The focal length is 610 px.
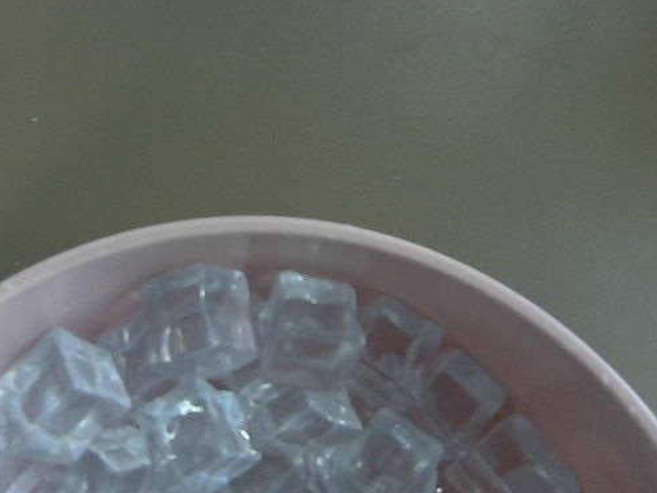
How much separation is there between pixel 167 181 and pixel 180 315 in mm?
82

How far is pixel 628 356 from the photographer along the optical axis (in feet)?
0.741

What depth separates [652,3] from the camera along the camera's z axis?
23.6cm

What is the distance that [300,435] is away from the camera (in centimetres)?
16.4

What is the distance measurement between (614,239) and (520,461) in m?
0.102

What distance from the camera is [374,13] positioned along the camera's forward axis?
0.759ft

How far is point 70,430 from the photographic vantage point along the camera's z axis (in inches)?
6.07

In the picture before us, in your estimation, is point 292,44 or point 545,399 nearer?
point 545,399

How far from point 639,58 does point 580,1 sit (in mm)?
31

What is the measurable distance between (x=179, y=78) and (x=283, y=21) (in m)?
0.045

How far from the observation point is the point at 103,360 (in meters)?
0.157

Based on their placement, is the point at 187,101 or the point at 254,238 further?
the point at 187,101

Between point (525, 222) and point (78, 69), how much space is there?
0.579ft

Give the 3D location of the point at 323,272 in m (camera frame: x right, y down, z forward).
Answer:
(-0.001, 0.007, 0.159)

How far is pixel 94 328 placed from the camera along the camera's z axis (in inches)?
6.18

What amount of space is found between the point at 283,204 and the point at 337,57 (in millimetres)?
60

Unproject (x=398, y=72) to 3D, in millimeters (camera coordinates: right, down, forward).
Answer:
(26, -66, 230)

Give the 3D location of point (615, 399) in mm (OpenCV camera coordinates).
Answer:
(69, 37, 153)

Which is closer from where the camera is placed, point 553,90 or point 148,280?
point 148,280

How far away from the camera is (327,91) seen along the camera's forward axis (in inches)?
8.99

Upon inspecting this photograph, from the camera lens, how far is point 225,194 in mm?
224
